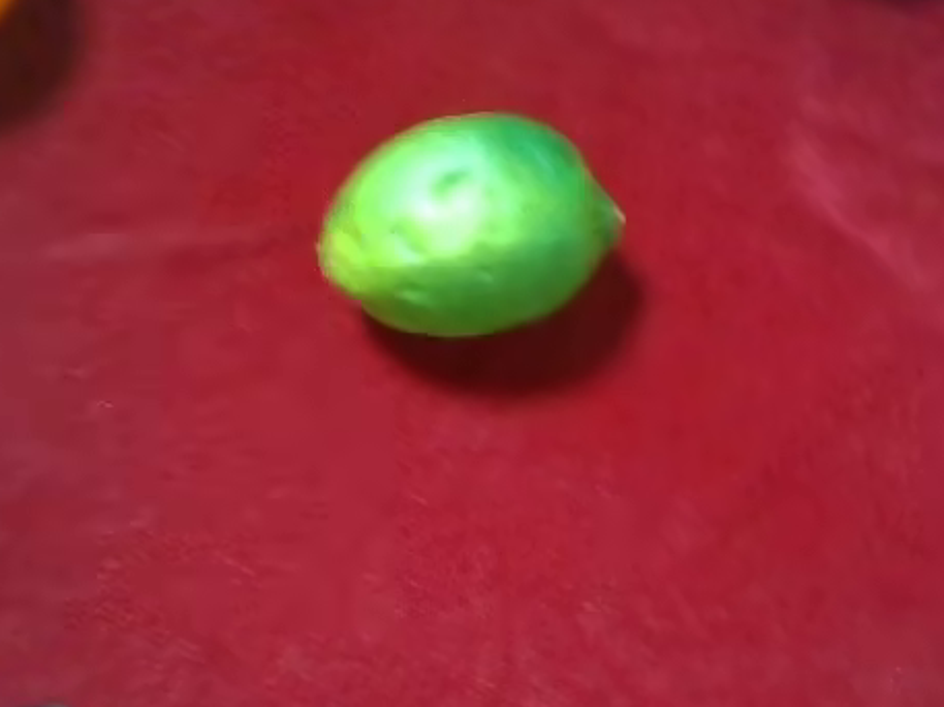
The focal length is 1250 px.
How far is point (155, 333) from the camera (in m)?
0.41
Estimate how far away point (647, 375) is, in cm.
40.8
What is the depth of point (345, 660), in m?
0.39
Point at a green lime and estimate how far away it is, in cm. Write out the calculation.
Position in the image: (469, 222)
Opposite edges: (377, 319), (561, 135)
Apparent size = √((561 − 377)² + (319 − 135)²) = 260 px
True size ≈ 7.7 cm
Distance from the camera = focal length × true size / apparent size = 1250 × 7.7 / 260 = 37.0 cm
